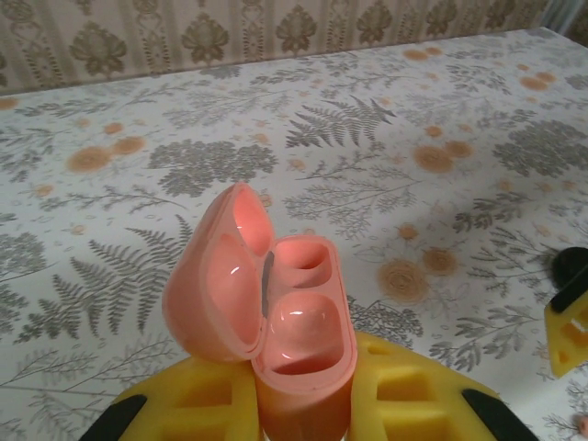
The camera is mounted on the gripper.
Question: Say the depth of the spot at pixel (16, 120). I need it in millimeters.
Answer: 400 millimeters.

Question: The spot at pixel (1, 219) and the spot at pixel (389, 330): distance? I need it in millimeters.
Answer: 339 millimeters.

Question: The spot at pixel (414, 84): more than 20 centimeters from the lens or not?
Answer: Yes.

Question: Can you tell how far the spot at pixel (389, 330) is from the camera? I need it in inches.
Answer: 10.4 inches.

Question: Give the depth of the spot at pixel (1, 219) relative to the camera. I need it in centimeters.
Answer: 30.8 centimeters.

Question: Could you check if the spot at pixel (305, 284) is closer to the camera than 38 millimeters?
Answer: No.

